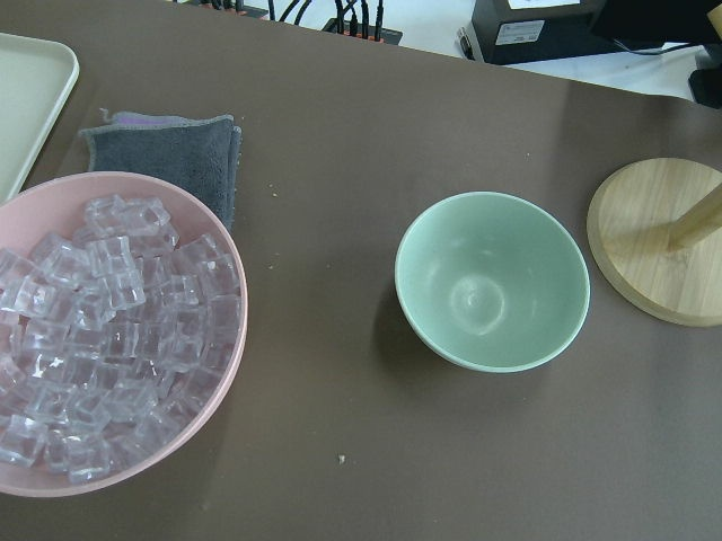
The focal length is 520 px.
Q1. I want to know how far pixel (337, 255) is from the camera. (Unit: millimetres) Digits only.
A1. 429

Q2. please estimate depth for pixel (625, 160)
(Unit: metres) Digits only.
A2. 0.465

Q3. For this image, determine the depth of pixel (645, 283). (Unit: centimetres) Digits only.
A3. 40.9

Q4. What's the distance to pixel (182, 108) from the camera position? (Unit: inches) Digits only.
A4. 19.0

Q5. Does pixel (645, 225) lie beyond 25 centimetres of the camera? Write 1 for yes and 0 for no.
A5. 1

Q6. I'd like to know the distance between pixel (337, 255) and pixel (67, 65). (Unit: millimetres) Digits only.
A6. 325

